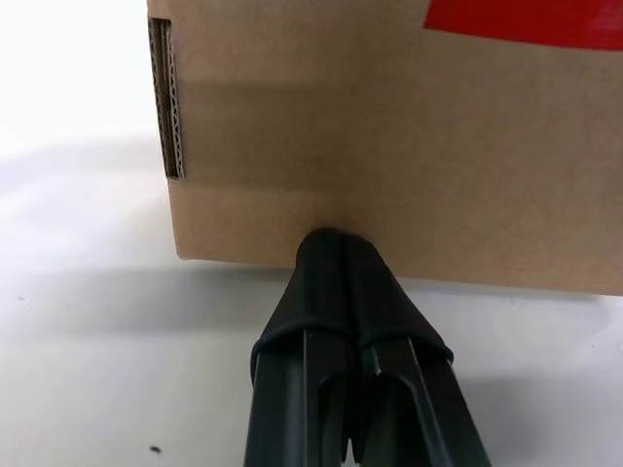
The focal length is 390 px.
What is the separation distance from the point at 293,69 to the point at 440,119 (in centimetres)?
3.1

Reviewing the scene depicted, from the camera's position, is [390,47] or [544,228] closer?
[390,47]

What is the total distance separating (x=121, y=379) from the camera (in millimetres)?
97

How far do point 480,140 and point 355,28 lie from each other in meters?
0.034

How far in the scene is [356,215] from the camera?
92mm

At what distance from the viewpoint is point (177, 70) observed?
74mm

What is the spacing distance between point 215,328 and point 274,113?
0.058 metres

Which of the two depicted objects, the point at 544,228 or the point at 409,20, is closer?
the point at 409,20

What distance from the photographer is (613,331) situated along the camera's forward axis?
0.372 feet

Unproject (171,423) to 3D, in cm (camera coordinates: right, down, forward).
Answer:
(-3.3, 4.5, 9.1)

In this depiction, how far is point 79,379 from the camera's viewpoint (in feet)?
0.318

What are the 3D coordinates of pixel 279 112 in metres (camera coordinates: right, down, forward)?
(-0.006, -0.025, 0.078)

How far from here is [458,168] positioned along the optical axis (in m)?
0.084

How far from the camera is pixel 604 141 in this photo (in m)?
0.080

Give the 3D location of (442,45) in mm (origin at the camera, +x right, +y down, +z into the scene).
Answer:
(24, -35, 70)

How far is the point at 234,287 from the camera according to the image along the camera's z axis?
10.6cm

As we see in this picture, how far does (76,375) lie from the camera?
97 millimetres

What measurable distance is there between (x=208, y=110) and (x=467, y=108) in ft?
0.172

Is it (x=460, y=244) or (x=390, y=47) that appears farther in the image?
(x=460, y=244)

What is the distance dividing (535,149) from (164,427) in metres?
0.105
